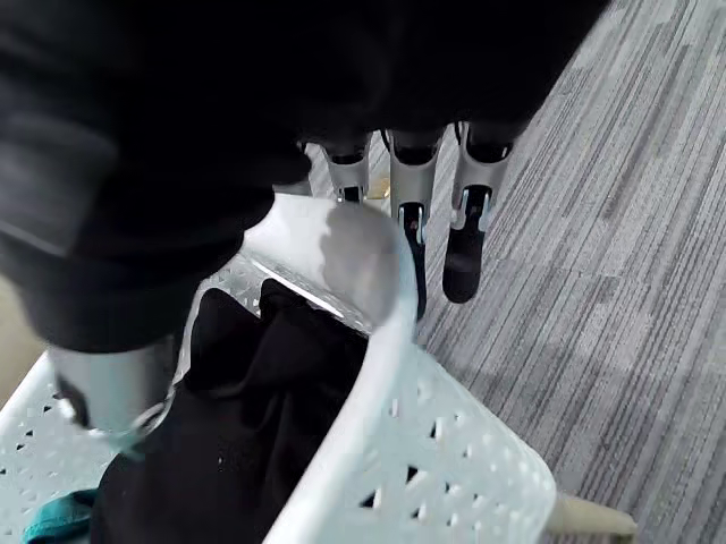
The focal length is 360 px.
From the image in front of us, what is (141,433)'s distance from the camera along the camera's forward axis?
12.3 cm

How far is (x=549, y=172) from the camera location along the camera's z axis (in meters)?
0.536

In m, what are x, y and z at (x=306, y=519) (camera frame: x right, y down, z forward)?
(-0.010, 0.057, 0.089)

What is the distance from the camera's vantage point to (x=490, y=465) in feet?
0.473

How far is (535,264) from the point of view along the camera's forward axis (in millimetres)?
475

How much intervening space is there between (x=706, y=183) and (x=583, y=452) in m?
0.336

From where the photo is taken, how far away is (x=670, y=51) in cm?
51.9

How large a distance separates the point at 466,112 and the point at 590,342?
0.411 meters

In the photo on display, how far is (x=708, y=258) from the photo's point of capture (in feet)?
1.194

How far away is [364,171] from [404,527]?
0.413 ft

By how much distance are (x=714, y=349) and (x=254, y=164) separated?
1.467 ft

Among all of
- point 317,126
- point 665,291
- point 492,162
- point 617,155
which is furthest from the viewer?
point 617,155

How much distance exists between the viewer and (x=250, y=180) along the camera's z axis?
6.8 centimetres

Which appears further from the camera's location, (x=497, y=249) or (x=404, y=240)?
(x=497, y=249)

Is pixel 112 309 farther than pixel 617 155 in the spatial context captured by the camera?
No

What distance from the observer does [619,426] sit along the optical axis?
1.116 ft

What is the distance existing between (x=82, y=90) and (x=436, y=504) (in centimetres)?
14.4

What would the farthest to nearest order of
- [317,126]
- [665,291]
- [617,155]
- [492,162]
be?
[617,155], [665,291], [492,162], [317,126]

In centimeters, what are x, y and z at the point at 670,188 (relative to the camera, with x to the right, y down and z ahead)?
(38.4, -12.0, 42.3)

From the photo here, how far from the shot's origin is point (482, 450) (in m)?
0.141

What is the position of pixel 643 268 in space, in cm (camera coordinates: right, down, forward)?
(32.9, -2.4, 39.7)

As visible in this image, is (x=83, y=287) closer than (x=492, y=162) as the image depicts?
Yes

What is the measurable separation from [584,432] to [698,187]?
31.1 cm
